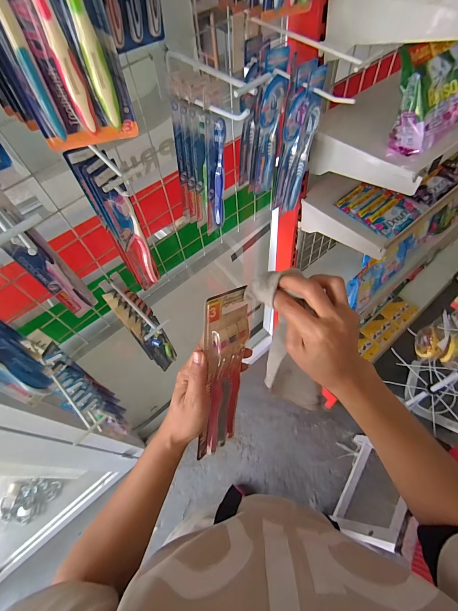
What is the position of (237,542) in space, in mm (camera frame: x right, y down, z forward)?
(9, 243, 297)

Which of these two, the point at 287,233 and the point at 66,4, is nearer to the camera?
the point at 66,4

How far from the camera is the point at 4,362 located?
1.056ft

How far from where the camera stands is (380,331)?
53.82 inches

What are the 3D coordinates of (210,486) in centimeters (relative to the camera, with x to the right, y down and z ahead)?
(-8.2, 80.6, 128.8)

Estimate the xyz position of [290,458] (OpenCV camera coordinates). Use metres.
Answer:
(0.277, 0.691, 1.307)

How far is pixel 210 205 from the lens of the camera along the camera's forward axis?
0.493 metres

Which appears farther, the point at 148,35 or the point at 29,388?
the point at 29,388

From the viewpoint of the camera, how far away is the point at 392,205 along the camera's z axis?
0.624 meters

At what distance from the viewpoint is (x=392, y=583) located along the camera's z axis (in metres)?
0.249

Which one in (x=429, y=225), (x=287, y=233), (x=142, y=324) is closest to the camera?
(x=142, y=324)

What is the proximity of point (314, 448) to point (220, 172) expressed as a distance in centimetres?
129.7

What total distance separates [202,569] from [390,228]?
2.087 ft

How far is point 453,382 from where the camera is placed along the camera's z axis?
0.956 meters

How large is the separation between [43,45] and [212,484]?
1467 millimetres

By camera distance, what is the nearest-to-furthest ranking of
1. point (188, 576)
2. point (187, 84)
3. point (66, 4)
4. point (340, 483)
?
point (66, 4), point (188, 576), point (187, 84), point (340, 483)

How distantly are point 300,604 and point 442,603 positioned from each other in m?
0.112

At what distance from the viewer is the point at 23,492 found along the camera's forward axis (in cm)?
132.1

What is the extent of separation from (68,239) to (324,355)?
1.343ft

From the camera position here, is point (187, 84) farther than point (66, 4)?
Yes

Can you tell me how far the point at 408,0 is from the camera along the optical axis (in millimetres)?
344

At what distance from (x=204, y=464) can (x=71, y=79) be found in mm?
1437

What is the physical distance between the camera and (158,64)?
1.210 ft
